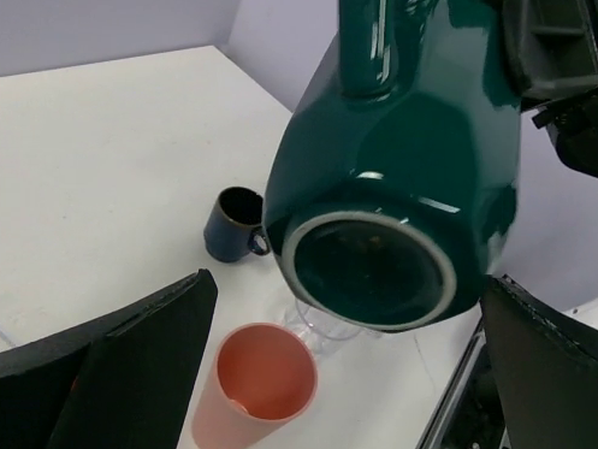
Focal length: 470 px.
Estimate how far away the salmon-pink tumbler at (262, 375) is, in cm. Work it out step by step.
Physical span ≈ 12.0 cm
Edge pixels: (194, 419), (305, 348)
Span in pixels = √((305 - 194)² + (419 - 348)²) = 132 px
Depth = focal length · physical span / span in pixels = 470 · 12.0 / 132 = 42.7 cm
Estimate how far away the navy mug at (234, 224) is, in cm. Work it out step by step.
Physical span ≈ 8.6 cm
Edge pixels: (229, 188), (239, 259)
Span in pixels = √((239 - 229)² + (259 - 188)²) = 72 px
Depth = focal length · physical span / span in pixels = 470 · 8.6 / 72 = 56.1 cm
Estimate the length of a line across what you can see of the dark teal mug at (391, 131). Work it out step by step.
Physical span ≈ 6.8 cm
Edge pixels: (300, 104), (518, 169)
Span in pixels = √((518 - 300)² + (169 - 104)²) = 227 px
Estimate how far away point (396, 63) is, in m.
0.129
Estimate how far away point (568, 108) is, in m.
0.296
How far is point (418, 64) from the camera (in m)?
0.134
